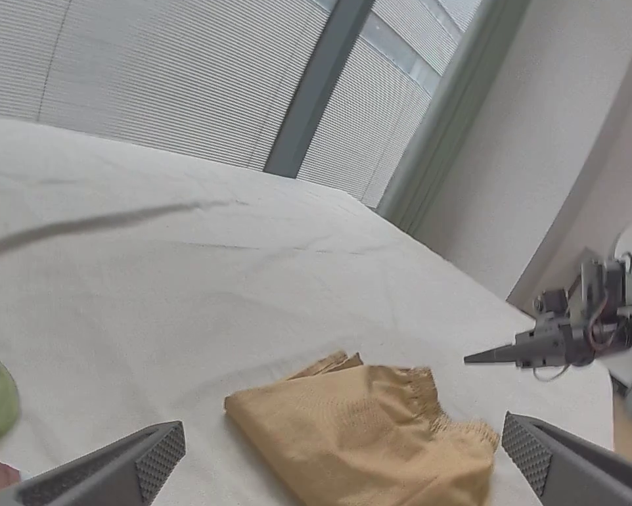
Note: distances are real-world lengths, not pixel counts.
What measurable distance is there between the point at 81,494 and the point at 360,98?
1.753 m

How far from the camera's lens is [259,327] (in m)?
0.454

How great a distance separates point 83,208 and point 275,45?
3.680 ft

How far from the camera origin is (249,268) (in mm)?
590

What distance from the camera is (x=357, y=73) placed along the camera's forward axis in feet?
4.881

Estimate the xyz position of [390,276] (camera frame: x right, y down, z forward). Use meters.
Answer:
(0.192, 0.060, 0.861)

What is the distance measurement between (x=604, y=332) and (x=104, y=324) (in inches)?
22.41

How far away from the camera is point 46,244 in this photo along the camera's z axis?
396mm

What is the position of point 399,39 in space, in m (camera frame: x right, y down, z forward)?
(0.410, -1.087, 1.518)

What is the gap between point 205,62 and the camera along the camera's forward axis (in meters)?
1.142

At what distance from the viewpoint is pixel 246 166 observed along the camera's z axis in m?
1.513

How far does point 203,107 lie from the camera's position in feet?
4.064

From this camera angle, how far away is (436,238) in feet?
7.150

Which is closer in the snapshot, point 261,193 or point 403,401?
point 403,401

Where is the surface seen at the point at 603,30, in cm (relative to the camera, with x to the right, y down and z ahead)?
(171.2, -135.5, 139.9)

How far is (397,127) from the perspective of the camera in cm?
184.2

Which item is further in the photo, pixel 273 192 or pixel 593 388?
pixel 273 192

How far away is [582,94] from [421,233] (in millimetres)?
1358

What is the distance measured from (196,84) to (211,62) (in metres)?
0.099

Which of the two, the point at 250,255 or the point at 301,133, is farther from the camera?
the point at 301,133

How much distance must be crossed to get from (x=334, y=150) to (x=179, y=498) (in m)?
1.625

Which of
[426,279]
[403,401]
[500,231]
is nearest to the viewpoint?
[403,401]

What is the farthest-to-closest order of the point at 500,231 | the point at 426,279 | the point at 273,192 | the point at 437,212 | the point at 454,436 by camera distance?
the point at 437,212
the point at 500,231
the point at 273,192
the point at 426,279
the point at 454,436
